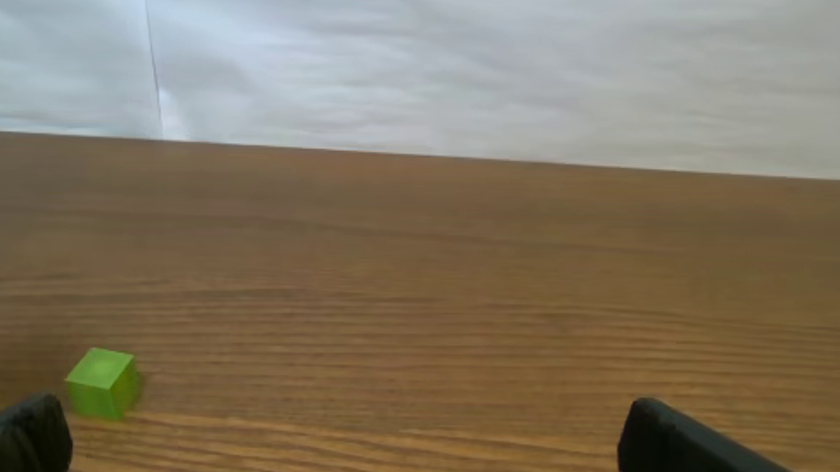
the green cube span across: 3.7 centimetres
